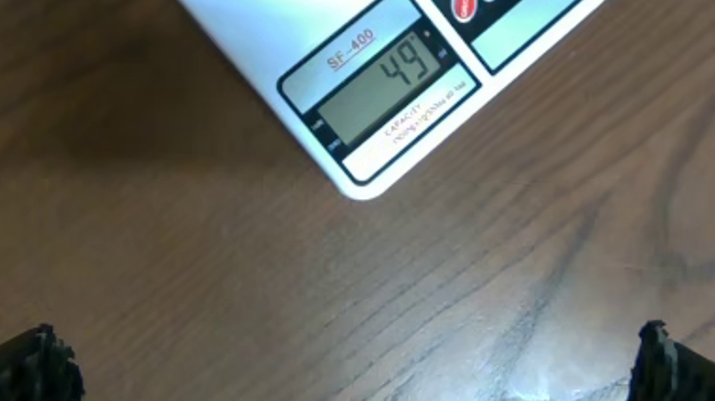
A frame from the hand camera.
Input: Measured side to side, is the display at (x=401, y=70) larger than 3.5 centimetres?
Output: No
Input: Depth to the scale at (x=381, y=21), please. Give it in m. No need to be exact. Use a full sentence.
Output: The distance from the camera to the scale at (x=381, y=21) is 0.25 metres.
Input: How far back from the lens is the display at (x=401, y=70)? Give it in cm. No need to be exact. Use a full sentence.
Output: In camera coordinates, the display at (x=401, y=70) has a depth of 25 centimetres.
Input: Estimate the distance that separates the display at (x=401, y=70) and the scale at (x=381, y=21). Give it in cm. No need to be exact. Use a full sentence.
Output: The distance of the display at (x=401, y=70) from the scale at (x=381, y=21) is about 2 centimetres.
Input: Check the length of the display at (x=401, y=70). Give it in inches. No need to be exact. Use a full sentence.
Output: The longest measurement of the display at (x=401, y=70) is around 2 inches.
